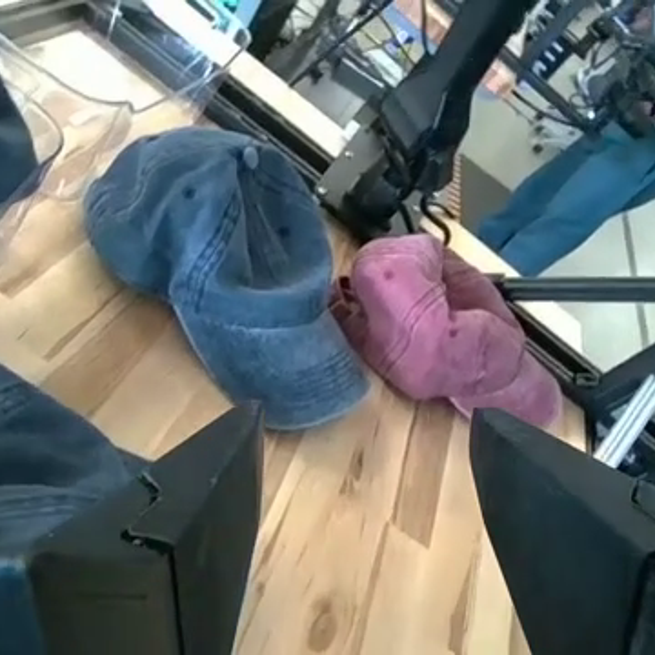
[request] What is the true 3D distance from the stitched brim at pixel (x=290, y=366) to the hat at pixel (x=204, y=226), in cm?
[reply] 12.1
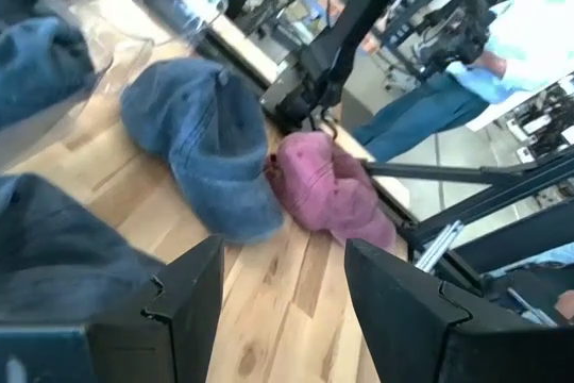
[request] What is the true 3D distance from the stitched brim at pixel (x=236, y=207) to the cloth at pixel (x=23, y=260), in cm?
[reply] 23.5
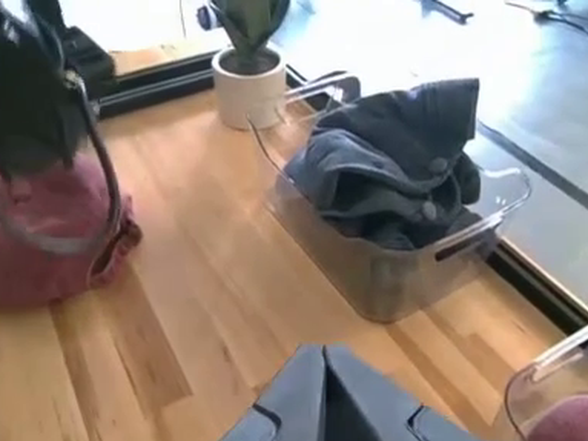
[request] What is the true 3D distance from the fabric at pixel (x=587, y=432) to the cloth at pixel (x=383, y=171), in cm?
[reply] 24.1
